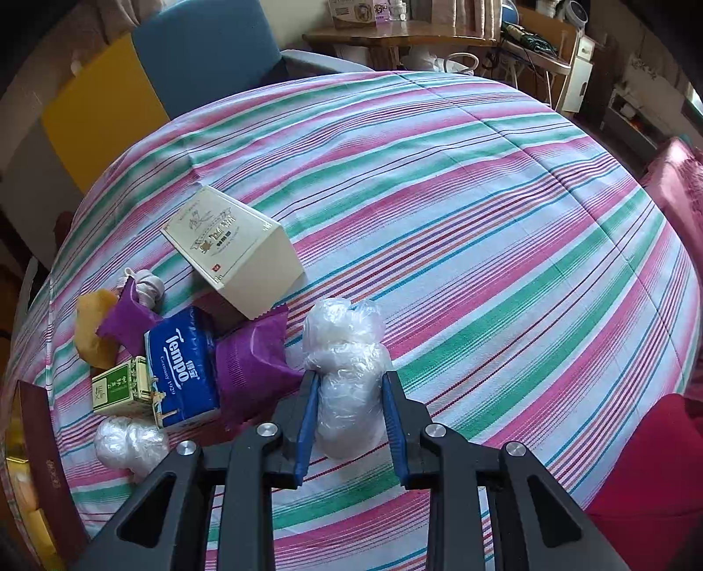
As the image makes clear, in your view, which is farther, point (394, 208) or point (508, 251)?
point (394, 208)

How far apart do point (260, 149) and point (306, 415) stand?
11.33 inches

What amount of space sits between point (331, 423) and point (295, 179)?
20.7 cm

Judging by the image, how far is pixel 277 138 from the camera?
26.0cm

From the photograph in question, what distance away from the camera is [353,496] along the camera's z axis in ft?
0.395

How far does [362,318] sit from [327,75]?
41.0cm

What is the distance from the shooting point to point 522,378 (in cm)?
13.2

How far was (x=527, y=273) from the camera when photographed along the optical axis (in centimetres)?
15.9

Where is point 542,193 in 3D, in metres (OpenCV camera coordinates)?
(0.181, -0.107, 0.189)

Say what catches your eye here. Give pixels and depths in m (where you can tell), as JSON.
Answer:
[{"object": "green box", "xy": [119, 387]}, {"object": "purple packet", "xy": [255, 360], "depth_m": 0.128}, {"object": "cream box", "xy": [233, 251], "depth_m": 0.138}, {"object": "yellow sponge", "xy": [92, 330]}, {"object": "blue Tempo tissue pack", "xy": [185, 365], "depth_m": 0.138}]

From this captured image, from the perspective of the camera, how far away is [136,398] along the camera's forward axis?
0.130 meters

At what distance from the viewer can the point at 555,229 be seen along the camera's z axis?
0.170 m

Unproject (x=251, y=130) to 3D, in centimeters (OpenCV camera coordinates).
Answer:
(-12.3, -22.3, 27.1)

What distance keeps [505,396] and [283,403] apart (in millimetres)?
120

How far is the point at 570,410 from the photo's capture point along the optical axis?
0.383 ft

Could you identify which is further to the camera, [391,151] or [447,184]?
[391,151]

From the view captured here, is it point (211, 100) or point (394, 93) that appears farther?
point (211, 100)

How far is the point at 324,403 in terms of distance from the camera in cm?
10.8
